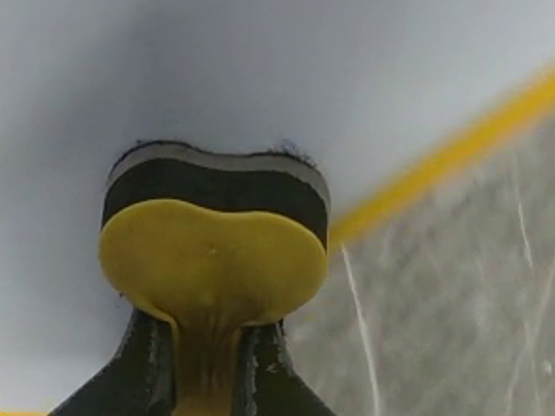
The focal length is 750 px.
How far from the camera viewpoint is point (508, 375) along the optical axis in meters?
0.30

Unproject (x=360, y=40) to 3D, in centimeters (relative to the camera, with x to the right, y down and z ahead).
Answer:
(1.3, -2.6, 11.7)

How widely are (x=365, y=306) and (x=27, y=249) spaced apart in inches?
5.73

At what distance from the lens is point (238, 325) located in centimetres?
12.6

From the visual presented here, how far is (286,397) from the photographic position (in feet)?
0.32

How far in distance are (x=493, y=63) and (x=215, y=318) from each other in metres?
0.06

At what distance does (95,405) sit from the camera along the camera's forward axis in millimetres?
90

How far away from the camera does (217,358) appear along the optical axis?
5.01 inches

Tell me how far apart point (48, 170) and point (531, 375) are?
0.24m

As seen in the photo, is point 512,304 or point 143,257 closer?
point 143,257

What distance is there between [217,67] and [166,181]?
20 millimetres

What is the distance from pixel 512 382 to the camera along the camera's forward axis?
30.6 centimetres

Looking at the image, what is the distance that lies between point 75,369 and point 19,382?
0.060 feet

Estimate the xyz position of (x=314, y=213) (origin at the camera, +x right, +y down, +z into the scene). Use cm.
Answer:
(0.6, 0.1, 12.3)

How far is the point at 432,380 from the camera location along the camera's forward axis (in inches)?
11.32

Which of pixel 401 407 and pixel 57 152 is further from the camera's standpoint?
pixel 401 407

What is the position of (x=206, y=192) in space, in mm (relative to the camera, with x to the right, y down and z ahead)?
(-11, -2, 119)

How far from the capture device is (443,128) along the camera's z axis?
0.12 meters

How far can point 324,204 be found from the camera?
0.13m

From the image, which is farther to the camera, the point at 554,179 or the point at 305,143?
the point at 554,179

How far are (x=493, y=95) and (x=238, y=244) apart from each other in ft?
0.15
